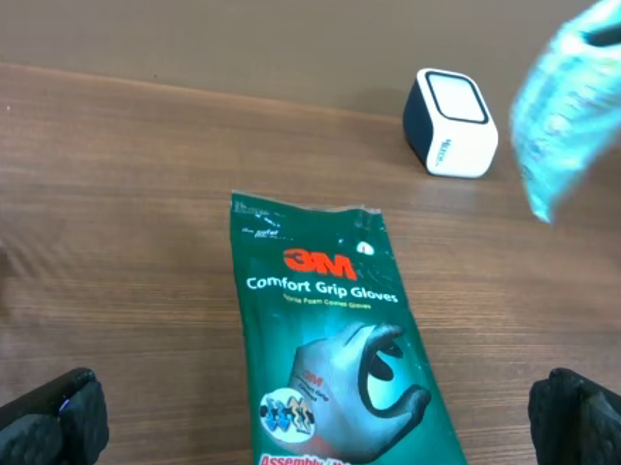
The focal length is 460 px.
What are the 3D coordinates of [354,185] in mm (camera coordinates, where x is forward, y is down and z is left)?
(489, -50, -47)

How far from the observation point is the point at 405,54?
0.61 metres

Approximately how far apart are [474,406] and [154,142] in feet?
1.25

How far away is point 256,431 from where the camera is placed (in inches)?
8.99

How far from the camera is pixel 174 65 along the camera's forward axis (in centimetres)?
57.0

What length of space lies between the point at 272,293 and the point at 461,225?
0.811 feet

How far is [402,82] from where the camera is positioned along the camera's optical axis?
2.068 ft

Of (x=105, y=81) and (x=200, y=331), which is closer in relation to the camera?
(x=200, y=331)

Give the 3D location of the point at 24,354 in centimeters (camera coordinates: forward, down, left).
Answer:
(26.7, 7.0, 16.4)

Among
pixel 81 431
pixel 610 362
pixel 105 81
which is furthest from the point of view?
pixel 105 81

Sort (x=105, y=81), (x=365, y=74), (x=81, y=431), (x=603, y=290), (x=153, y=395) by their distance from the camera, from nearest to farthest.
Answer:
(x=81, y=431) → (x=153, y=395) → (x=603, y=290) → (x=105, y=81) → (x=365, y=74)

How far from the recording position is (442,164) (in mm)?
536

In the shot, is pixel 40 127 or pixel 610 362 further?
pixel 40 127

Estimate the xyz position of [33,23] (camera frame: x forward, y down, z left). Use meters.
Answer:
(0.517, -0.234, 0.310)

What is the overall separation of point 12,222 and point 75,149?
11.4cm

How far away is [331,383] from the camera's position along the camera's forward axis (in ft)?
0.87

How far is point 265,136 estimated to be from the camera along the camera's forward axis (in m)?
0.53

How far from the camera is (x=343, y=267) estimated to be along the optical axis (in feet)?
1.14

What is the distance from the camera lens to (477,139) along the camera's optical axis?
523 millimetres

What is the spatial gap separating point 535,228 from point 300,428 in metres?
0.38

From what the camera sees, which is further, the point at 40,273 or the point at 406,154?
the point at 406,154

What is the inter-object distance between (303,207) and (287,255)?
0.10m

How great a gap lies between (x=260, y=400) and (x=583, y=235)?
44.0 centimetres
